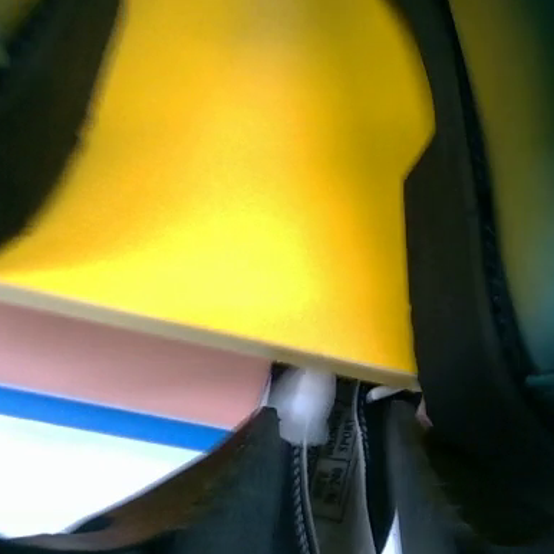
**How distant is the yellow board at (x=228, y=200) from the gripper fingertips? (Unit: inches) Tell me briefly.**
Roughly 2.4 in.

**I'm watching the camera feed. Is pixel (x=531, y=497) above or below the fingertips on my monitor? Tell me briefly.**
Pixel (x=531, y=497) appears below the fingertips in the image.

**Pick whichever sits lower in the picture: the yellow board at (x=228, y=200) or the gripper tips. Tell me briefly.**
In the picture, the gripper tips appear lower than the yellow board at (x=228, y=200).

